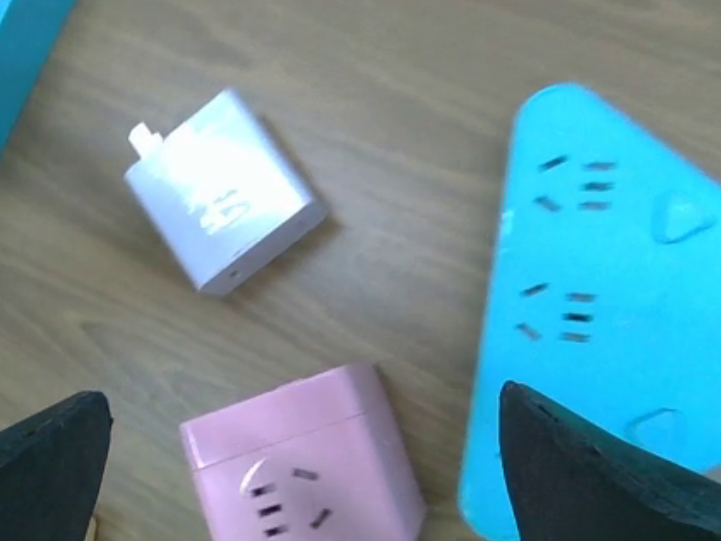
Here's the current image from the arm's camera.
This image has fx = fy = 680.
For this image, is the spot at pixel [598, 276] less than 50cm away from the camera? Yes
